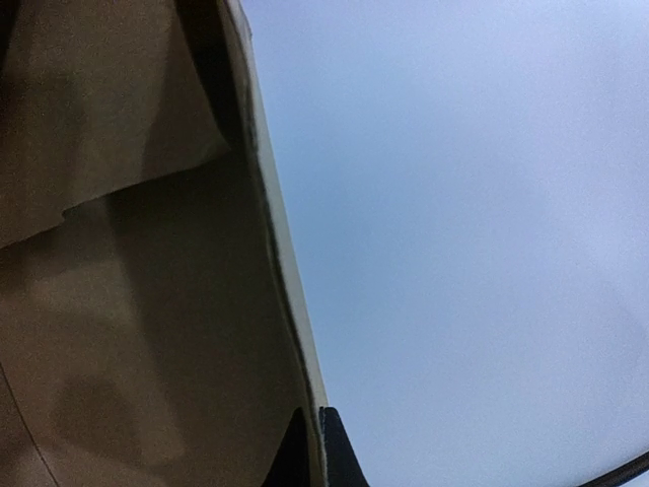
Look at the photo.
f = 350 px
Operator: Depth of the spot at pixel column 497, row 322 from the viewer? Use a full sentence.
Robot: Along the camera's viewing axis, the spot at pixel column 497, row 322 is 416 millimeters out.
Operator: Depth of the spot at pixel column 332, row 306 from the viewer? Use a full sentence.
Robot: Along the camera's viewing axis, the spot at pixel column 332, row 306 is 443 millimeters out.
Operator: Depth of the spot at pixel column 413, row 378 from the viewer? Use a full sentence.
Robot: Along the camera's viewing axis, the spot at pixel column 413, row 378 is 440 millimeters out.
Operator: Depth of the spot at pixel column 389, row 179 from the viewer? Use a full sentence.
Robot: Along the camera's viewing axis, the spot at pixel column 389, row 179 is 417 millimeters out.
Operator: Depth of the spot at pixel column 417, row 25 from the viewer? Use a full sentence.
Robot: Along the camera's viewing axis, the spot at pixel column 417, row 25 is 390 millimeters out.
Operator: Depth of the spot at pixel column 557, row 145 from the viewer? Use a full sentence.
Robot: Along the camera's viewing axis, the spot at pixel column 557, row 145 is 380 millimeters out.
